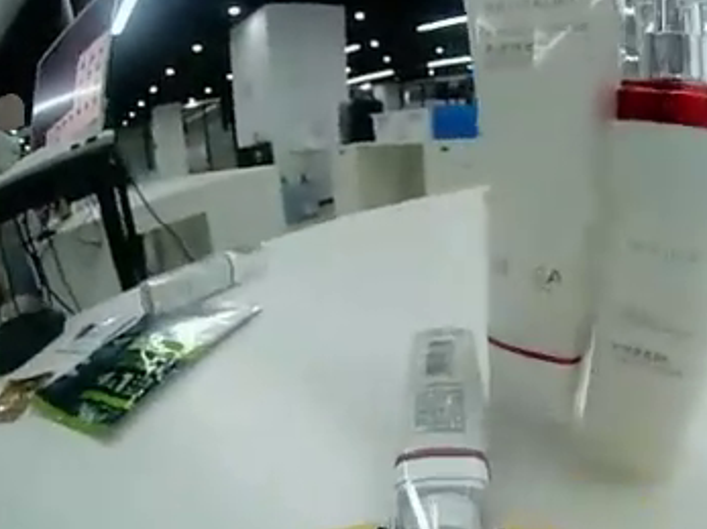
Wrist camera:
How far is the spot at pixel (x=308, y=57) located from the spot at pixel (x=536, y=412) in cm?
485.3
What is the direct line distance between the spot at pixel (x=129, y=462) and the spot at pixel (x=324, y=119) in cm?
471.7
Say which is nearer to the lens: the spot at pixel (x=536, y=412) or the spot at pixel (x=324, y=119).
spot at pixel (x=536, y=412)
What is the distance between the camera and the spot at pixel (x=308, y=57) in cm?
435.7
what is distance between the spot at pixel (x=685, y=261) and the spot at pixel (x=408, y=255)
Give it in cm.
32.2
Along the viewing direction, how far away is the spot at pixel (x=685, y=261) in cm?
8.8
Which is farther from the spot the photo was taken from, the spot at pixel (x=408, y=255) or the spot at pixel (x=341, y=462)?
spot at pixel (x=408, y=255)
